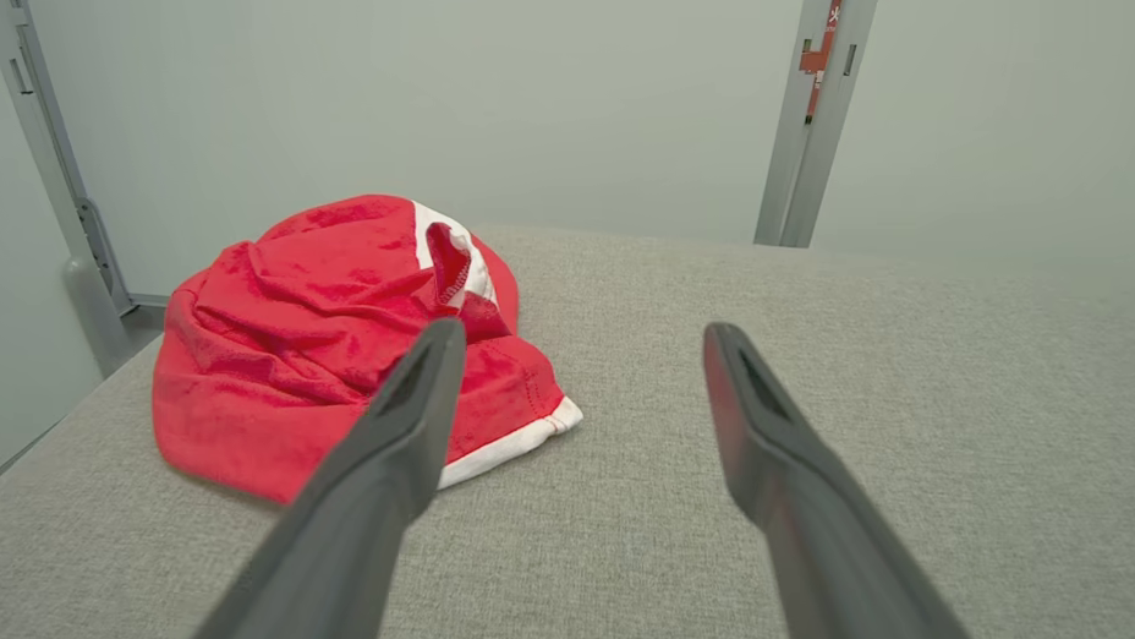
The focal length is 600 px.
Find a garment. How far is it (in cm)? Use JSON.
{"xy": [301, 317], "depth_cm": 31.5}
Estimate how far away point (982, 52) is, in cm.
67.5
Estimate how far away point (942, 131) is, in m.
0.724
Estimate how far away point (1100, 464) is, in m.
0.275
